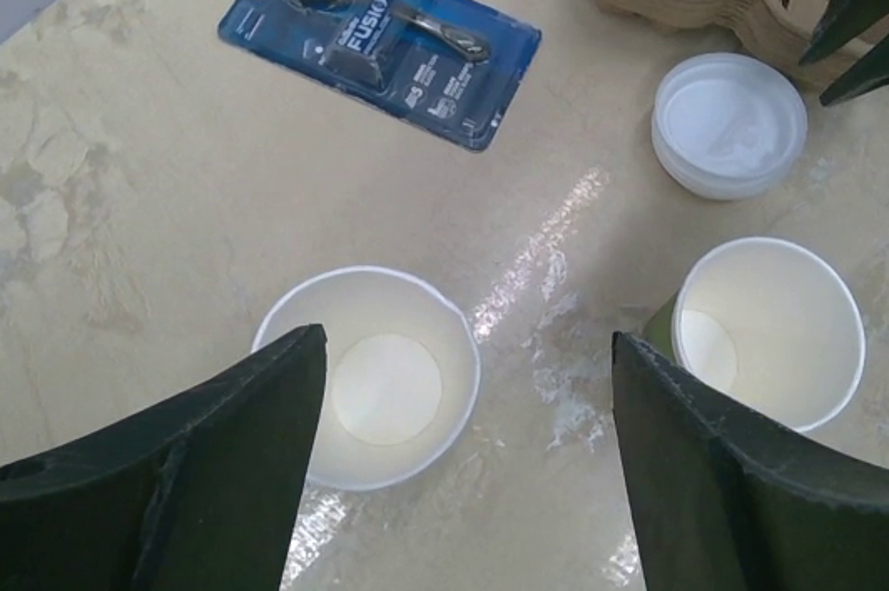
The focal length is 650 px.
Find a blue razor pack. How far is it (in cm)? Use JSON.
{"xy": [326, 10], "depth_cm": 43.6}
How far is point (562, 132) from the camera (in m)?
0.432
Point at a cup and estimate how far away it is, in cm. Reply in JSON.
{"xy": [764, 323], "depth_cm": 36.2}
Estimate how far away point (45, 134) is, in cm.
40.3
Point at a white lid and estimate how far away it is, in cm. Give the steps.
Pixel: (731, 116)
Edges: (652, 126), (806, 126)
Apparent size = 806 - 652 = 154 px
Physical size ≈ 9.5 cm
Depth = focal length * physical size / apparent size = 650 * 9.5 / 154 = 40.1 cm
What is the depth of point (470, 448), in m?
0.369
